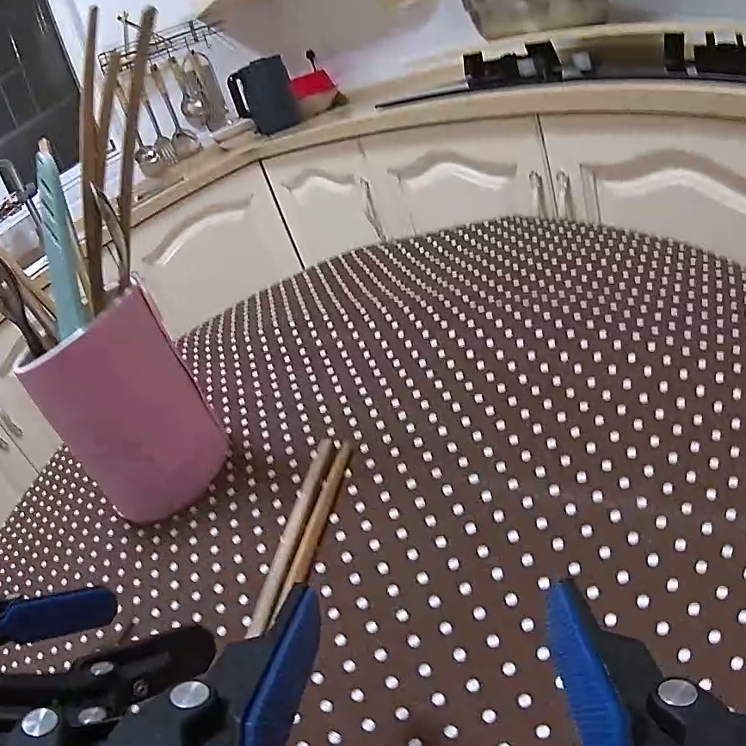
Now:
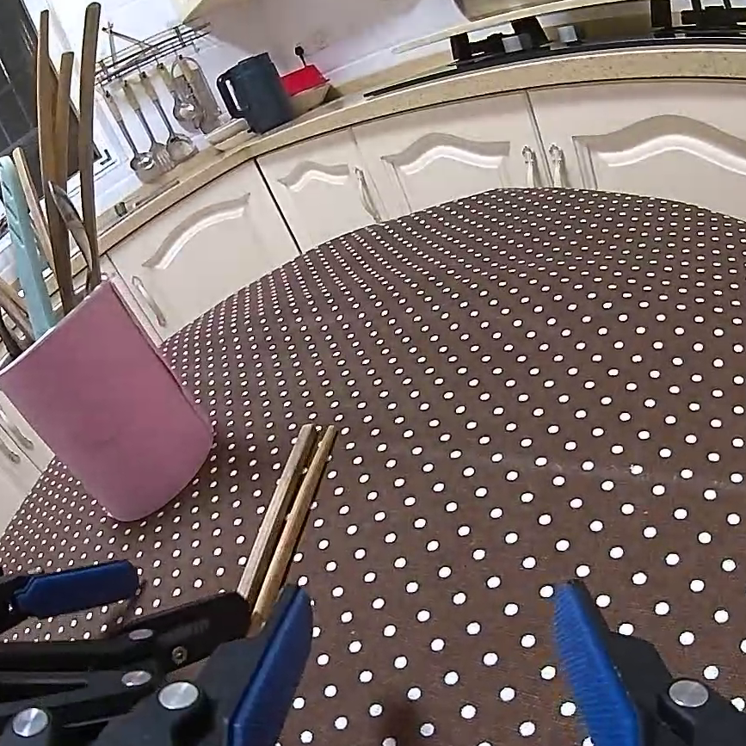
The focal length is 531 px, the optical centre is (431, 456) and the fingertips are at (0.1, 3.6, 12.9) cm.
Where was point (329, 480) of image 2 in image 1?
[349, 495]
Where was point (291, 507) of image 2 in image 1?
[310, 518]
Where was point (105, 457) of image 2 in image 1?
[125, 457]
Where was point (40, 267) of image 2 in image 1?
[74, 269]
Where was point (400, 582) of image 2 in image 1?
[422, 596]
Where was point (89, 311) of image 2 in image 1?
[119, 316]
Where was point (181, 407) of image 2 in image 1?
[201, 414]
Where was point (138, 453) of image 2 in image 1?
[158, 455]
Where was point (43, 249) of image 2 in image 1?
[77, 251]
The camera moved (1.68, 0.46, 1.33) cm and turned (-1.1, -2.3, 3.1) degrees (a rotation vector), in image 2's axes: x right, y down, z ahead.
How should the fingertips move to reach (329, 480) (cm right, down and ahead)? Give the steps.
Same point in image 1: (349, 495)
Lens distortion: small
Without the rotation = (349, 495) rotated by (1.1, 2.3, -3.1) degrees = (373, 488)
Shift in x = 373 - 329 = 44 px
Pixels from centre = 373 - 431 = -58 px
Depth = (focal length * move right - pixels from centre * move ahead) / shift = (531 * 1.68 - (-58) * 1.33) / 44 = (892.08 - (-77.14)) / 44 = 969.22 / 44 = 22.0 cm
Right of the camera = (x - centre x) * depth / focal length = (329 - 431) * 22.0 / 531 = -4.2 cm
Down from the camera = (y - centre y) * depth / focal length = (480 - 456) * 22.0 / 531 = 1.0 cm
Offset = (right, down, depth) - fingertips = (-4.2, 1.0, 22.0) - (0.1, 3.6, 12.9) = (-4.3, -2.6, 9.1) cm
If I closed now, would that point be between the fingertips? no
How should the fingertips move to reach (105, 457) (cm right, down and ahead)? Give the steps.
Same point in image 1: (125, 457)
Lens distortion: too large to triangulate
Depth by eye: about 21.6 cm
Right of the camera: about -15.4 cm
Down from the camera: about 0.0 cm
Offset = (right, down, depth) - fingertips = (-15.4, 0.0, 21.6) - (0.1, 3.6, 12.9) = (-15.5, -3.6, 8.7) cm
If I closed now, would that point be between the fingertips? no
